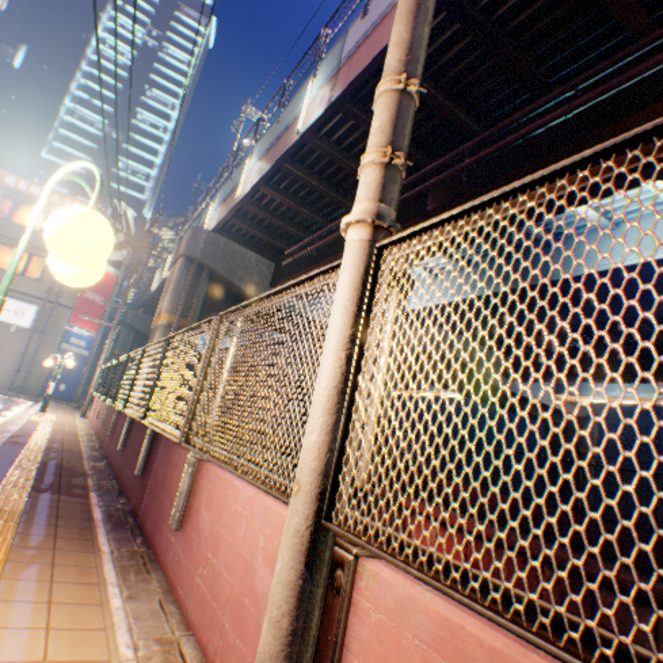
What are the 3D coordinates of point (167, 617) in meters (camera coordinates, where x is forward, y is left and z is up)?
(2.95, 1.12, -1.92)

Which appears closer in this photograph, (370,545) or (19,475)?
(370,545)

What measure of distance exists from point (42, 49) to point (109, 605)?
231ft

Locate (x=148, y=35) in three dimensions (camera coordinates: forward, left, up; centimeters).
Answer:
(5820, 2628, 4234)

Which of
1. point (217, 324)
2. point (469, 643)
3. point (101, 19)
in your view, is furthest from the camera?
point (101, 19)

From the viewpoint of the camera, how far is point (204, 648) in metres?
2.64

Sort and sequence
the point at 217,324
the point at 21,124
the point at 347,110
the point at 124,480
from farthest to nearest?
the point at 21,124, the point at 347,110, the point at 124,480, the point at 217,324

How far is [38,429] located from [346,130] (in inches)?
449

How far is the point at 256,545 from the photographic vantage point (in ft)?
8.13

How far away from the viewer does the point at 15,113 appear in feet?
160

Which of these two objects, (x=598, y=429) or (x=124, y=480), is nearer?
(x=124, y=480)

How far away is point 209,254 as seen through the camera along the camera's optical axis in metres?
19.3

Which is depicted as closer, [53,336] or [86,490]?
[86,490]

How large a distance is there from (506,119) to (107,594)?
10.9m

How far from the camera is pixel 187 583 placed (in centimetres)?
316

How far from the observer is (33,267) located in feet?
85.3

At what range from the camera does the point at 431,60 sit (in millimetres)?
9326

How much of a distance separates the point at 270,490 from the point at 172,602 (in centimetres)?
184

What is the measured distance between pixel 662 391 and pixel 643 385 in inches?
1242

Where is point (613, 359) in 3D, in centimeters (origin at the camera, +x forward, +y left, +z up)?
(2338, -1427, -137)

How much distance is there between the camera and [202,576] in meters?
2.97

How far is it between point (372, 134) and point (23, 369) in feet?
97.3

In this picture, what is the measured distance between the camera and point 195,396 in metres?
3.71
